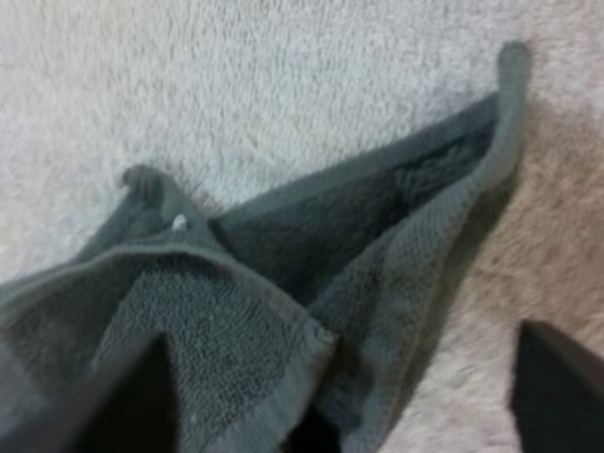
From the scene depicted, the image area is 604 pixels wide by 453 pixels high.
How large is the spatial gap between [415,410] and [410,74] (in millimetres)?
119

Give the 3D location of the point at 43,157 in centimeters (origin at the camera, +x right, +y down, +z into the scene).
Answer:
(-11.5, -3.4, 25.1)

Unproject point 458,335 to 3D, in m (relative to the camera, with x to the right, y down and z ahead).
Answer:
(0.052, 0.035, 0.201)

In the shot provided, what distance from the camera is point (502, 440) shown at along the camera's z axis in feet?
0.65

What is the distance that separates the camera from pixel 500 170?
0.14 meters

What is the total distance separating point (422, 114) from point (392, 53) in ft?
0.08

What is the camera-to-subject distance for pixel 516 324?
19.3 cm

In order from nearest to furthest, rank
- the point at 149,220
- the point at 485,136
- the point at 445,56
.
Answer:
the point at 485,136 < the point at 445,56 < the point at 149,220

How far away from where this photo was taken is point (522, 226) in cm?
19.0

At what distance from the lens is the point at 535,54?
185 mm

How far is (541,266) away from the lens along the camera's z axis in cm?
18.9

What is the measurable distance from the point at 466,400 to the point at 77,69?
0.659ft

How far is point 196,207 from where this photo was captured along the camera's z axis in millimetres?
229

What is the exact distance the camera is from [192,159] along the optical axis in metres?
0.23

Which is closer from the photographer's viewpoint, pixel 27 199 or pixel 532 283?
pixel 532 283

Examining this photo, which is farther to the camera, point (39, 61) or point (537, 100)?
point (39, 61)

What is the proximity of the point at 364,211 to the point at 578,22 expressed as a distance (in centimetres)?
9.2

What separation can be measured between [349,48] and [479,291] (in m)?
0.10

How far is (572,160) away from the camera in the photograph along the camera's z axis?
0.18 m

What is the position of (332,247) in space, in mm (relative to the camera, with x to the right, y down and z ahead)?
(7, 4, 168)

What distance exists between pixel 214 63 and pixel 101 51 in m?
0.05

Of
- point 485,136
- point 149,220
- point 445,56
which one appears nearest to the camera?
point 485,136

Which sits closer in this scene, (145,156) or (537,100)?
(537,100)
